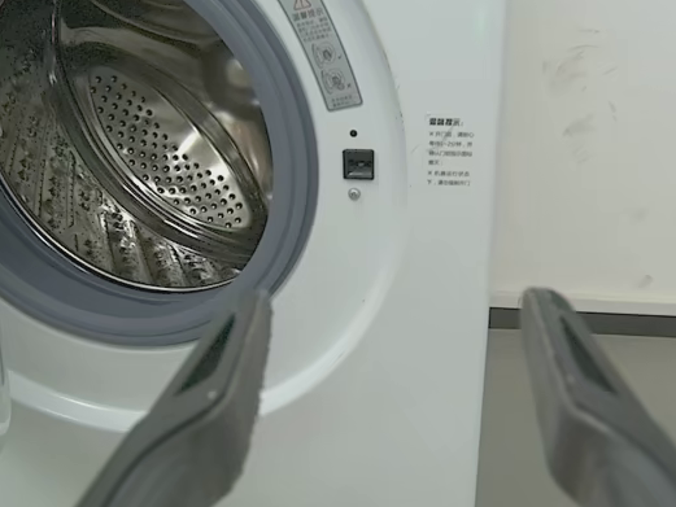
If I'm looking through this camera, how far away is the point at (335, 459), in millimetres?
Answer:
558
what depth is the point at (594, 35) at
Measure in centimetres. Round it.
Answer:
90
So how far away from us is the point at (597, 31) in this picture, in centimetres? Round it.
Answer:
90
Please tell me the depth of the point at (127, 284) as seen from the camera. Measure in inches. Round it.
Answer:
24
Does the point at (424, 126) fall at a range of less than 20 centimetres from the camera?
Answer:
no
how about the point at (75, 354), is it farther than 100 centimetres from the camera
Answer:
no
